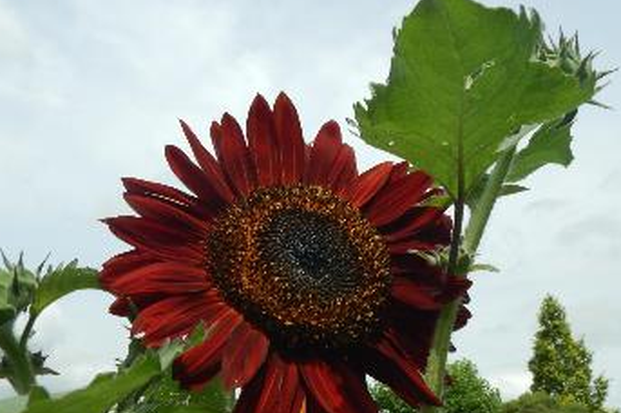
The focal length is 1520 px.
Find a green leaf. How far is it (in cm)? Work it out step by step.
Position in the image: (464, 87)
Opposite edges: (361, 134), (542, 46)
Apparent size = √((542 − 361)² + (134 − 46)²) = 201 px
Physical size ≈ 7.8 cm
Distance from the camera = focal length × physical size ÷ apparent size = 1520 × 7.8 ÷ 201 = 59.0 cm
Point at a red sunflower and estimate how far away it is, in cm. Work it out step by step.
Position in the image: (286, 276)
Opposite edges: (167, 160), (435, 403)
Apparent size = √((435 − 167)² + (403 − 160)²) = 362 px
Physical size ≈ 14.7 cm
Distance from the camera = focal length × physical size ÷ apparent size = 1520 × 14.7 ÷ 362 = 61.7 cm
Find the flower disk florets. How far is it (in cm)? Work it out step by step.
Position in the image: (301, 267)
Opposite edges: (218, 218), (379, 314)
Apparent size = √((379 − 218)² + (314 − 218)²) = 187 px
Physical size ≈ 7.6 cm
Distance from the camera = focal length × physical size ÷ apparent size = 1520 × 7.6 ÷ 187 = 61.8 cm
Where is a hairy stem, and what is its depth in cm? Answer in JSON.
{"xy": [435, 384], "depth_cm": 59.5}
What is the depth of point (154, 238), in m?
0.62
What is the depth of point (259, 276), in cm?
61.0
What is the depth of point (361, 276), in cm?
61.9
